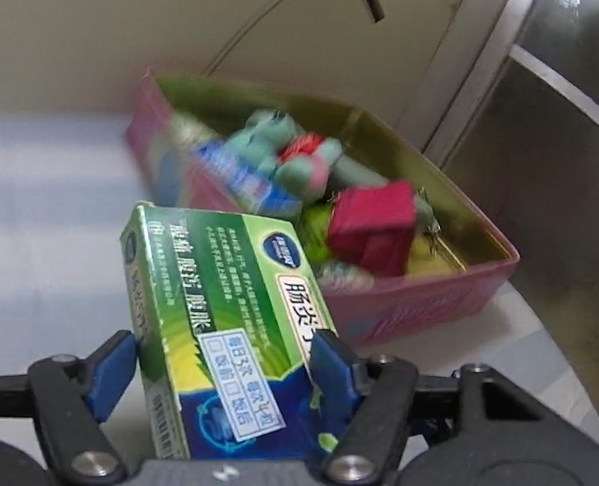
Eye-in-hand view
the surface at (62, 387)–the surface at (282, 158) distance = 30.0 cm
the surface at (98, 318)–the surface at (252, 158) distance = 18.9 cm
the surface at (142, 293)–the surface at (408, 168) distance = 44.3 cm
front-most of the surface at (282, 158), the surface at (98, 318) = The surface at (98, 318)
depth reading for the surface at (62, 387) = 7.9 cm
